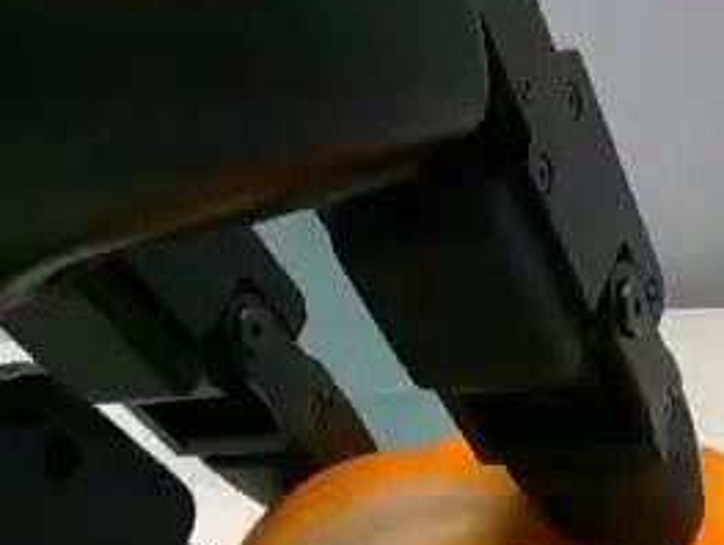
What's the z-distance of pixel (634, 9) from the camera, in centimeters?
46.4 centimeters
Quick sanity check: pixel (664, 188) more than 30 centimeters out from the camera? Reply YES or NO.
YES
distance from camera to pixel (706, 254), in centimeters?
48.1 centimeters
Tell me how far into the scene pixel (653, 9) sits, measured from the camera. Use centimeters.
46.1 centimeters
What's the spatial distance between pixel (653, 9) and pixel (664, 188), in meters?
0.076 meters
